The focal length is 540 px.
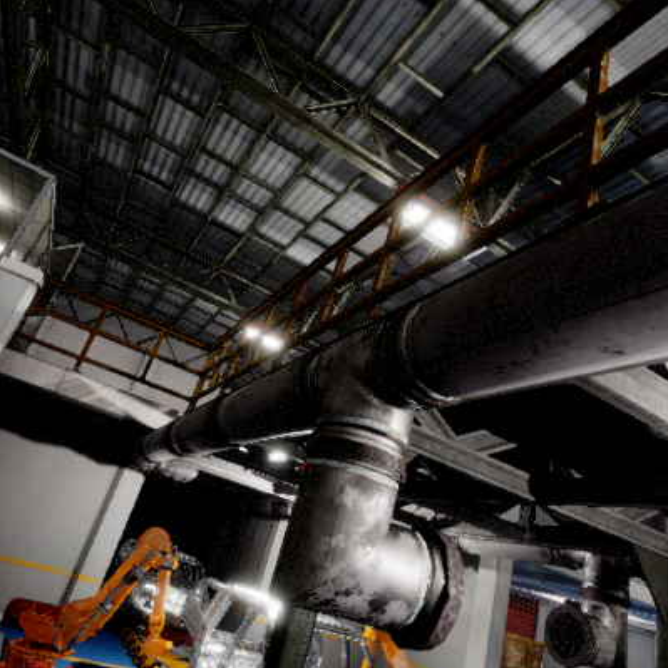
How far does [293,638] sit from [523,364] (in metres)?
2.43

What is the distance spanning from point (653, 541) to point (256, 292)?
12303 millimetres

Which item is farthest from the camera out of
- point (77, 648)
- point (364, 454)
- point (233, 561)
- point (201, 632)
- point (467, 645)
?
point (233, 561)

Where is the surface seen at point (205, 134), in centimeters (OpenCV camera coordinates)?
(-246, -383, 1032)

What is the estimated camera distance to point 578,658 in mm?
5499

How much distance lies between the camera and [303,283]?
6.36 m

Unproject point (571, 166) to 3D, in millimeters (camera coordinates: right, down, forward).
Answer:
(3852, -2715, 8566)

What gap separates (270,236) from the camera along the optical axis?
42.6 feet

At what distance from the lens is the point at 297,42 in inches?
312

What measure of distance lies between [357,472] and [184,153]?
32.8ft

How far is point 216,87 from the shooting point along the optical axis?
30.1ft

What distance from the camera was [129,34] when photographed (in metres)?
8.66

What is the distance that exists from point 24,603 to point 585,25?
377 inches

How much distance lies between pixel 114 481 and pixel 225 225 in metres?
6.35

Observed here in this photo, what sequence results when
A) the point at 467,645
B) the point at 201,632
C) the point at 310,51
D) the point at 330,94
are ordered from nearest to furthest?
1. the point at 201,632
2. the point at 310,51
3. the point at 330,94
4. the point at 467,645

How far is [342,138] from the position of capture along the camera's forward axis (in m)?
8.01

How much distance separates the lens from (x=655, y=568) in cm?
513

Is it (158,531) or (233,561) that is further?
(233,561)

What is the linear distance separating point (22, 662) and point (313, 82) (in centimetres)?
863

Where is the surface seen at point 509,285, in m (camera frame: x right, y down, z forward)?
(0.62, -0.17, 1.87)

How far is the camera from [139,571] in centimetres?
673

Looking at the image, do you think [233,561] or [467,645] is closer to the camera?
[467,645]

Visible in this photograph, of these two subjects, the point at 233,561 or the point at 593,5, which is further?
the point at 233,561
